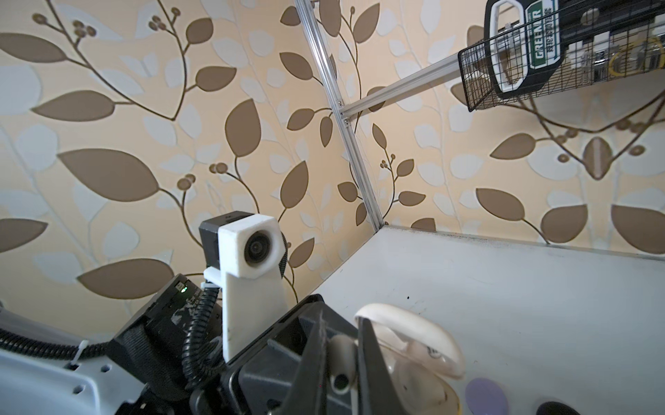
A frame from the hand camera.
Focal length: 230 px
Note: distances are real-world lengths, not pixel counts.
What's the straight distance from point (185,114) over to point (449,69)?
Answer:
614 mm
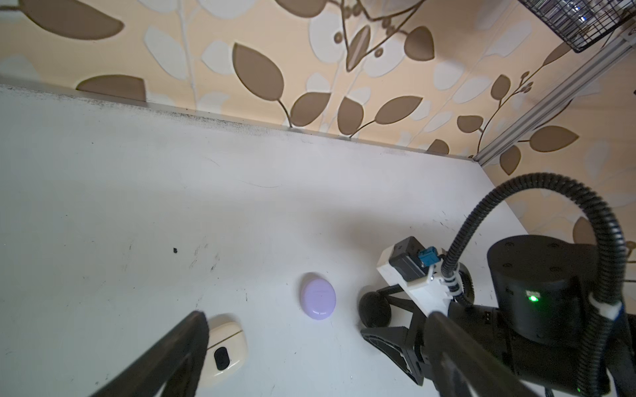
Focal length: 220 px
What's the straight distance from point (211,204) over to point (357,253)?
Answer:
243 mm
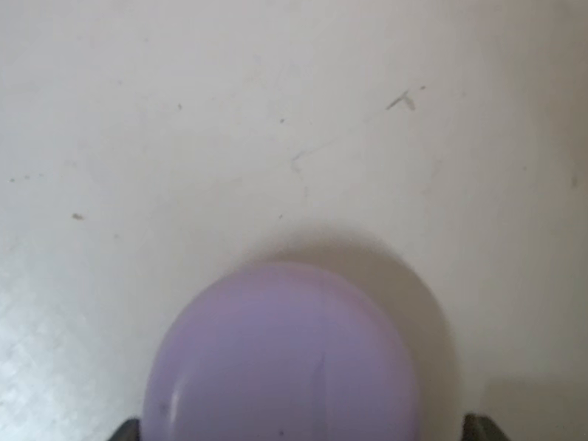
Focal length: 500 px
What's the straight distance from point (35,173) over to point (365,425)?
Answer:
78 mm
